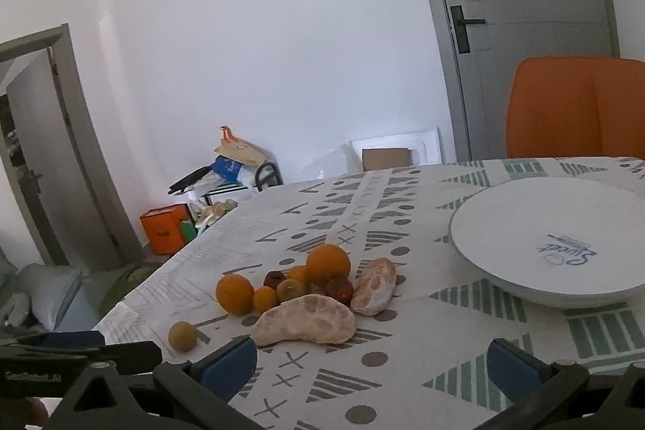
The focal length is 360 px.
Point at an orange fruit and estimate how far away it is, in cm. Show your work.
Location: (234, 293)
Edges: (231, 314), (237, 274)
Apparent size = √((237 - 231)² + (314 - 274)²) = 40 px
Real size ≈ 3.8 cm
Depth = focal length × real size / apparent size = 360 × 3.8 / 40 = 34.2 cm
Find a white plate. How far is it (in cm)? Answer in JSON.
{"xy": [559, 242], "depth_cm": 30.9}
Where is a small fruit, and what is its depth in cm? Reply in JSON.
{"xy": [291, 288], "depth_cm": 31.4}
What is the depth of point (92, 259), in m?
2.46
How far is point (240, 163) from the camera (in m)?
1.87
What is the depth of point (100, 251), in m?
2.45
